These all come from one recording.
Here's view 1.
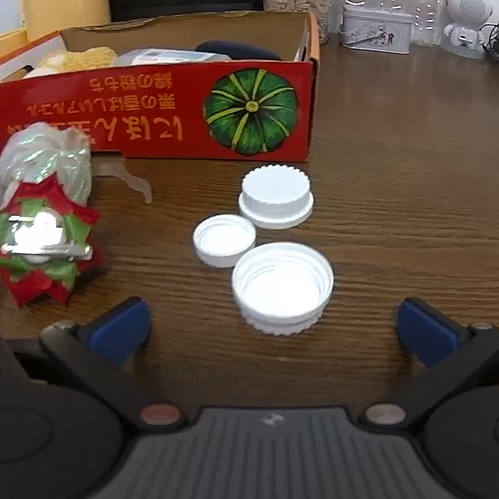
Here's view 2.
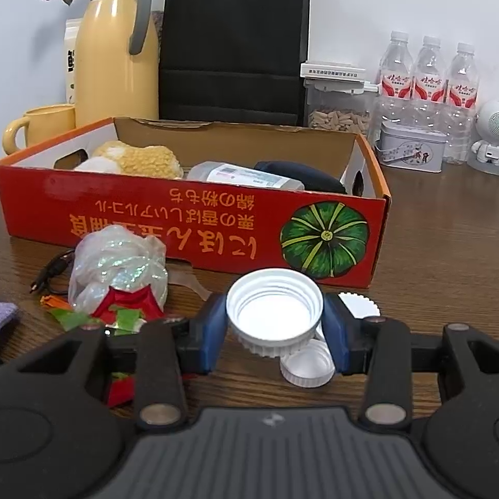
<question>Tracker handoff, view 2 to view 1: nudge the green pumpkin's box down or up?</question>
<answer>Up.</answer>
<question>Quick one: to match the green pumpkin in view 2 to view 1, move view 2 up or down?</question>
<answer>Up.</answer>
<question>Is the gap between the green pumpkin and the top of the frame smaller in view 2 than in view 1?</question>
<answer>No.</answer>
